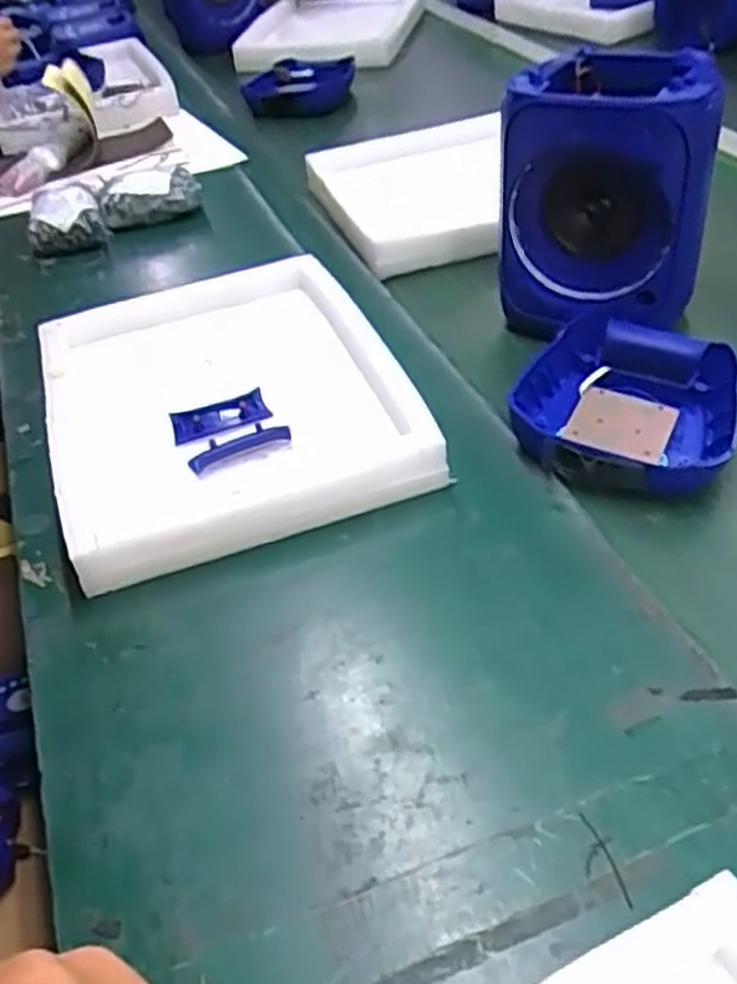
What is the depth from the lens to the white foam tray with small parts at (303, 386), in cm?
74.8
